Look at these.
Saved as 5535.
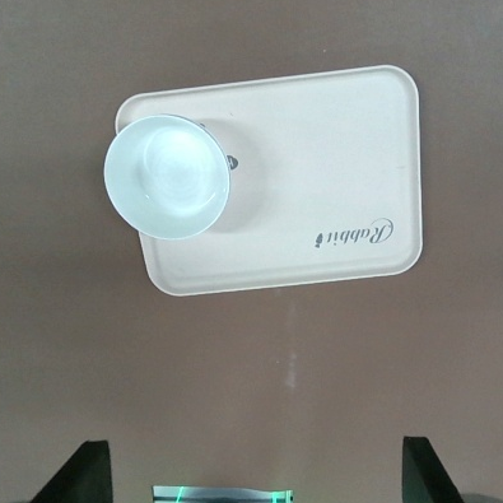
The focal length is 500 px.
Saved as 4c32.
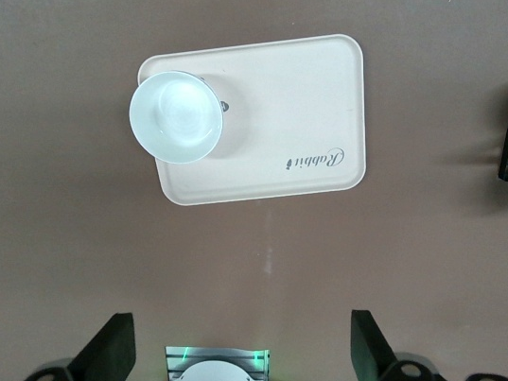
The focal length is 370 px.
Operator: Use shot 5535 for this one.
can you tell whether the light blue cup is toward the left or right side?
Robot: left
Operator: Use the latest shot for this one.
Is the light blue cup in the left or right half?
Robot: left
